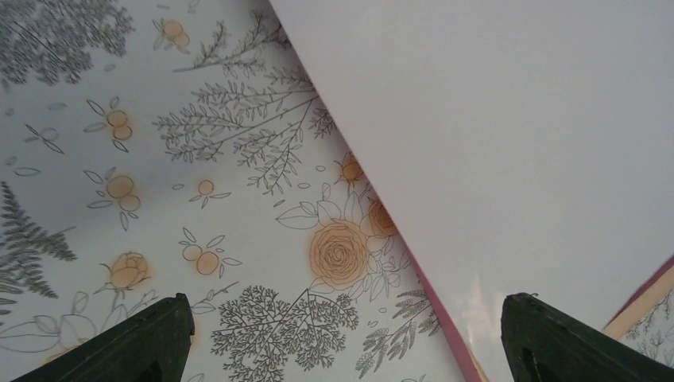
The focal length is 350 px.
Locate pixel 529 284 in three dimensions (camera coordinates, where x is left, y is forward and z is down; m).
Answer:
(-0.138, 0.247, 0.068)

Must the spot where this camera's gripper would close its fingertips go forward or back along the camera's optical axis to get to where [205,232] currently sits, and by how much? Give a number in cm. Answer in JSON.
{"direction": "forward", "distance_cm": 9.7}

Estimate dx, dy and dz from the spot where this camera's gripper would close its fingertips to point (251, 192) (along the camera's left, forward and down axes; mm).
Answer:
(53, 107, -33)

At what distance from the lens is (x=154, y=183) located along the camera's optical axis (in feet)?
0.611

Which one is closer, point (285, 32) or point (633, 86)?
point (285, 32)

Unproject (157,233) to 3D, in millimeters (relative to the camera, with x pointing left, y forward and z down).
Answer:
(97, 184, 23)

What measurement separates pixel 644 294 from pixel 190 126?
1.180ft

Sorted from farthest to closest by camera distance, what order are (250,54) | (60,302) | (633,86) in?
(633,86) → (250,54) → (60,302)

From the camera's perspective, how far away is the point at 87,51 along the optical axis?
0.183 metres

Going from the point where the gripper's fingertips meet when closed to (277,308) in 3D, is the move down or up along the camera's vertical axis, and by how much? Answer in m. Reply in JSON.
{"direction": "down", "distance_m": 0.034}

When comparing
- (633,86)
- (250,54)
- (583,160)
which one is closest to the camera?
(250,54)

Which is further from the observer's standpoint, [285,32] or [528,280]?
[528,280]

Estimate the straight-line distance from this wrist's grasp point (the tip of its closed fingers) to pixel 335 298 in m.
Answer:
0.121

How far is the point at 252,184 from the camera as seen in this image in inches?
8.00

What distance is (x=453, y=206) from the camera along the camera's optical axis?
0.236 metres

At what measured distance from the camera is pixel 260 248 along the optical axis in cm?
20.0

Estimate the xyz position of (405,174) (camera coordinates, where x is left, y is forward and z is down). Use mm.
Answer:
(-45, 228, -10)

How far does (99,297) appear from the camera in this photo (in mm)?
173

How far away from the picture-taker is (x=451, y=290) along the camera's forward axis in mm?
230

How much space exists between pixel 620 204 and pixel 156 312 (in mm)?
332

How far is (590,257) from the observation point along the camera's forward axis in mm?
263

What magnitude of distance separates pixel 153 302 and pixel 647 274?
368 mm

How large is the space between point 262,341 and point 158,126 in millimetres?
134

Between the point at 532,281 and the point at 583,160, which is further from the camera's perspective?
the point at 583,160

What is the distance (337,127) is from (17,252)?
0.180 metres

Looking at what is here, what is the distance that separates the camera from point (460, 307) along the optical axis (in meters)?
0.230

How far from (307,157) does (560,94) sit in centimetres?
21.1
